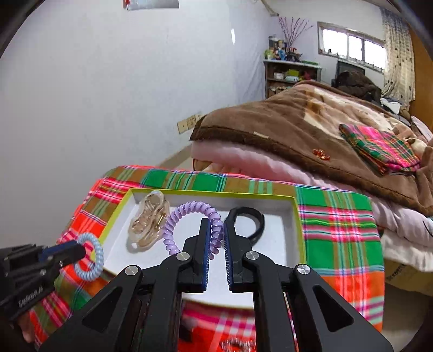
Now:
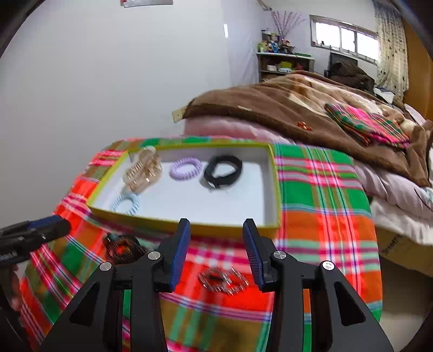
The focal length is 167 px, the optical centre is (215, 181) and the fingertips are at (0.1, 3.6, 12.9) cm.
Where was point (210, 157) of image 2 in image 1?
[227, 207]
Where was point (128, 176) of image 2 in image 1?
[135, 231]
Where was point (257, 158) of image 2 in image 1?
[280, 209]
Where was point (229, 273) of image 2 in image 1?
[249, 341]
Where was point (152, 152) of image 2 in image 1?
[159, 200]
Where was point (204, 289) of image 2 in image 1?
out of view
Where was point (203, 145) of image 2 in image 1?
[219, 194]
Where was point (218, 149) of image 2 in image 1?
[237, 199]
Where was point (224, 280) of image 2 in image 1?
[244, 348]
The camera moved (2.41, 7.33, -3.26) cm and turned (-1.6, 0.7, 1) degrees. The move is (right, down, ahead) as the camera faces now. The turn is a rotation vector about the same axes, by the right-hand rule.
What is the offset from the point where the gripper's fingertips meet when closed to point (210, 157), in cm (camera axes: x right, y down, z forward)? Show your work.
Match in image 1: (227, 207)
Lens distortion: small
Without the rotation = (227, 207) rotated by (1.6, -0.7, -1) degrees = (225, 202)
Shift in y = 202 - 157 = 45 px
Pixels from centre = 202 - 181 = 21 px
Depth = (focal length × move down - pixels from centre × move ahead) / shift = (167 × 7.33 - 21 × (-3.26)) / 45 = (1224.11 - (-68.46)) / 45 = 1292.57 / 45 = 28.7 cm
Right of the camera = (x - centre x) × depth / focal length = (210 - 215) × 28.7 / 167 = -0.9 cm
Down from the camera = (y - centre y) × depth / focal length = (157 - 181) × 28.7 / 167 = -4.1 cm
From the fingertips = (right, down, depth) - fingertips = (-0.9, -4.1, 28.7) - (0.1, 3.6, 12.9) = (-1.0, -7.7, 15.8) cm
Is that point where the fingertips would close? no
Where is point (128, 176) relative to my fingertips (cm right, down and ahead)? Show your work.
Match in image 1: (135, 231)
Lens distortion: too large to triangulate
Estimated depth ≈ 24.0 cm
Right of the camera ≈ -13.8 cm
Down from the camera ≈ -0.8 cm
From the fingertips = (right, down, depth) - fingertips = (-13.8, -0.8, 24.0) - (0.1, 3.6, 12.9) = (-13.9, -4.4, 11.1) cm
Is that point where the fingertips would close? no
